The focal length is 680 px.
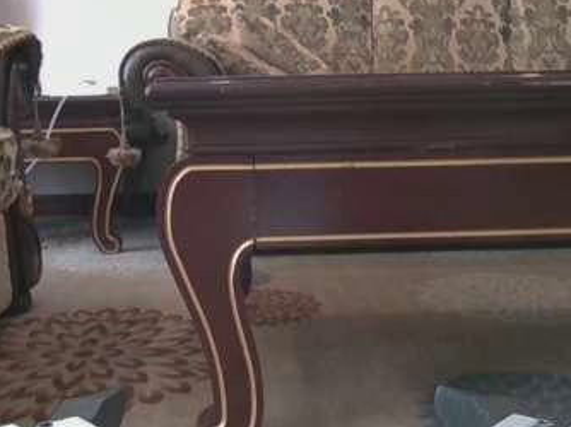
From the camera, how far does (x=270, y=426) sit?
100.4cm

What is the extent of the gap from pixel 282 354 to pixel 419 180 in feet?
1.873

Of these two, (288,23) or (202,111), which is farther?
(288,23)

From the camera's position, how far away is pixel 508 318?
4.881ft

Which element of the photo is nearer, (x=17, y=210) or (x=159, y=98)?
(x=159, y=98)

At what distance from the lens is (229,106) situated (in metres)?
0.788

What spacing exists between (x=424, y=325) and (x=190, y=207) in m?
0.795

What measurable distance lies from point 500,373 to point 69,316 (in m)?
0.928

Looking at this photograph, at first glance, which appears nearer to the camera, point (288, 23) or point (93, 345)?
point (93, 345)

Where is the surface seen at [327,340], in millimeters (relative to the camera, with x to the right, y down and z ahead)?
(84, 259, 1362)

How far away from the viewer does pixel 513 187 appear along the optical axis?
854 millimetres

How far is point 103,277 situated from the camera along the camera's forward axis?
6.048 feet

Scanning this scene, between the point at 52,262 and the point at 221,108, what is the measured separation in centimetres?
142.3

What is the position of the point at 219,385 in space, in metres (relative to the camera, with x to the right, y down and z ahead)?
(-0.086, 0.225, 0.867)

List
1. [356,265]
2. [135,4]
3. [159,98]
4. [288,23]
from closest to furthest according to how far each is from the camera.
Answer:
[159,98]
[356,265]
[288,23]
[135,4]

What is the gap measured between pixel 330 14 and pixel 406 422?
1.874 meters

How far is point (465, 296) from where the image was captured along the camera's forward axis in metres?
1.665

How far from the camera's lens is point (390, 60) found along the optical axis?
101.67 inches

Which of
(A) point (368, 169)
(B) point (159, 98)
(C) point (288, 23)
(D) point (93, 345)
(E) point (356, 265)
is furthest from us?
(C) point (288, 23)

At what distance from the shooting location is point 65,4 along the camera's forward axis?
2.773 m

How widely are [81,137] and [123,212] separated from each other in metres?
0.636

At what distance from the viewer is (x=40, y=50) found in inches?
60.82

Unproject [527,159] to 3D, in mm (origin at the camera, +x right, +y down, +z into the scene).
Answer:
(296, -65, 848)
